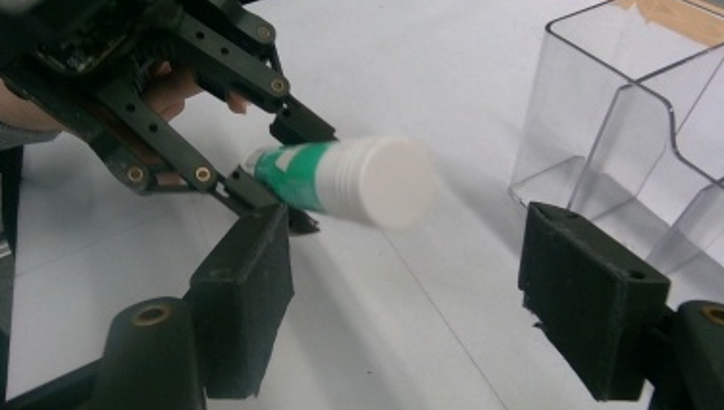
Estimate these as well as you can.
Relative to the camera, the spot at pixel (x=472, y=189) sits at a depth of 25.0 centimeters.
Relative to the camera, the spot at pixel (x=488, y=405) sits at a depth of 17.4 centimeters.
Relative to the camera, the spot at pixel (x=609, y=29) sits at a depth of 18.7 centimeters.
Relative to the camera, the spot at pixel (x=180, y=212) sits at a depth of 26.3 centimeters.
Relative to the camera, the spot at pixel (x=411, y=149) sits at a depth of 11.8 centimeters.
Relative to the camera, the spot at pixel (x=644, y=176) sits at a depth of 15.2 centimeters.
